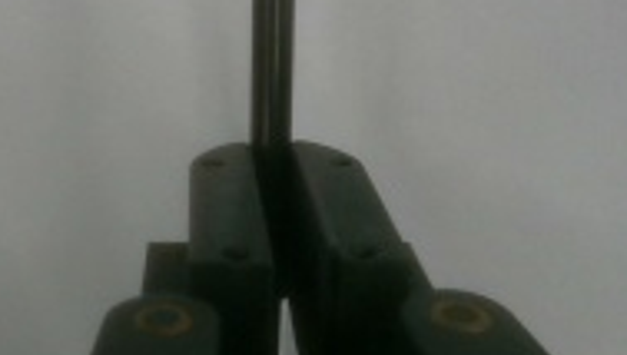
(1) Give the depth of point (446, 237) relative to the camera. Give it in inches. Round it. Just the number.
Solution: 6
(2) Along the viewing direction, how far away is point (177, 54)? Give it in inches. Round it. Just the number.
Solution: 5
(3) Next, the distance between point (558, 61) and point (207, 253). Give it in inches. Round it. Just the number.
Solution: 3
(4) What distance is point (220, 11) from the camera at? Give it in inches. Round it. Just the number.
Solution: 5
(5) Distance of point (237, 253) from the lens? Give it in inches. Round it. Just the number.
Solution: 3
